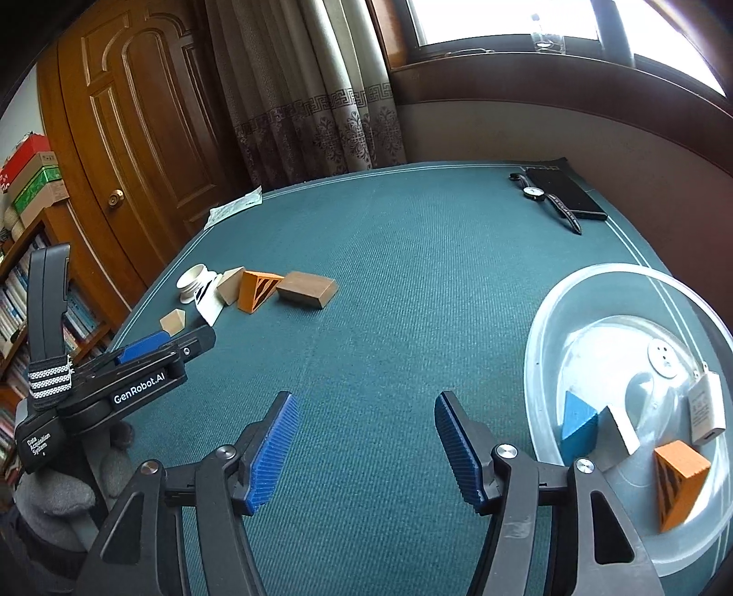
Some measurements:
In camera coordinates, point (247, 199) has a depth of 55.5 cm.
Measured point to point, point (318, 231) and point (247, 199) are 32.6 cm apart.
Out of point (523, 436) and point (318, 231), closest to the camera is point (523, 436).
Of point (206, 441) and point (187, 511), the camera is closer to point (187, 511).
